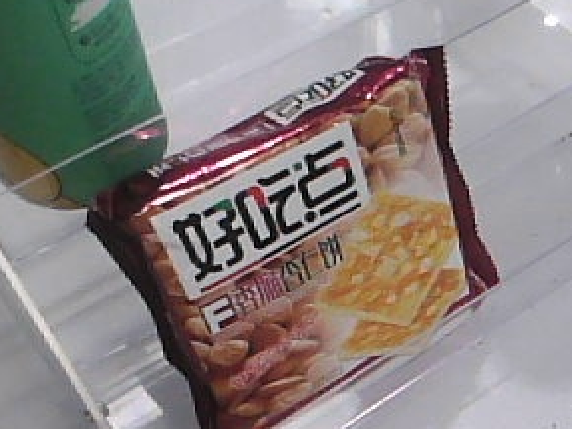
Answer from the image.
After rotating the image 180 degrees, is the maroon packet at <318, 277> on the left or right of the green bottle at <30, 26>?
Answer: left
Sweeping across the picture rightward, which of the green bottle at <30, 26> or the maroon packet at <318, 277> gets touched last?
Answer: the maroon packet
